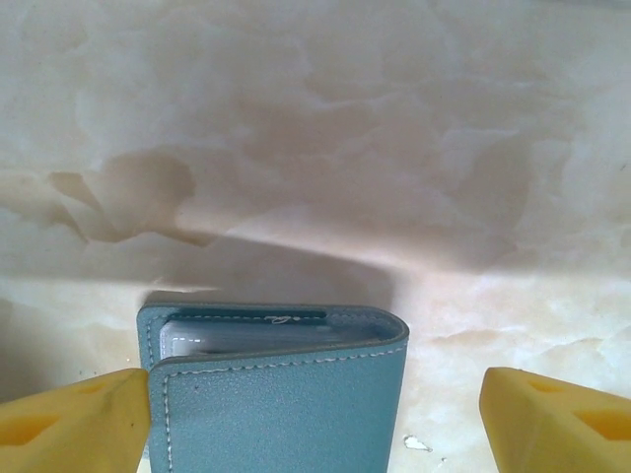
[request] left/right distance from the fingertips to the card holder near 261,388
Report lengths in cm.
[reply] 1.4 centimeters to the left
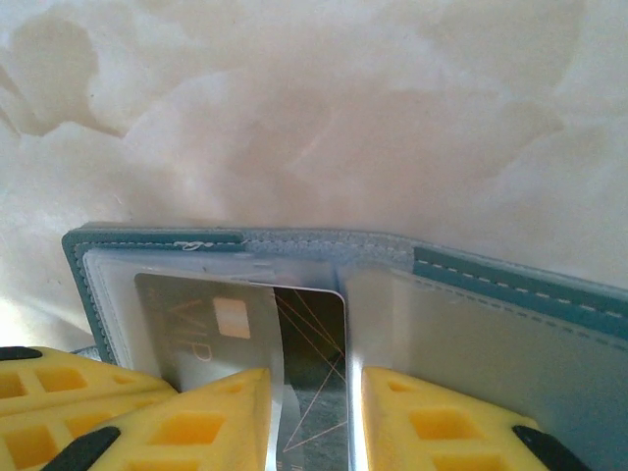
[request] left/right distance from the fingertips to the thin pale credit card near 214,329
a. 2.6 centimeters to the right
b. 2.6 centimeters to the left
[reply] b.
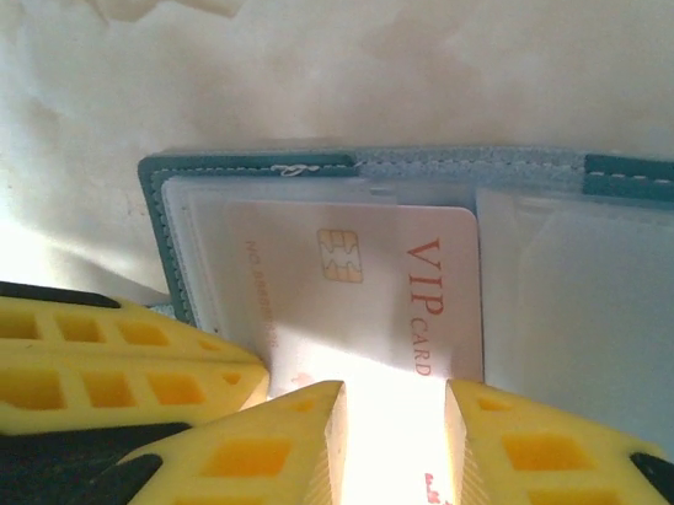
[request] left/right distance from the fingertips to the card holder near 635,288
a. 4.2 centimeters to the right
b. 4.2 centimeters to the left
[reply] a.
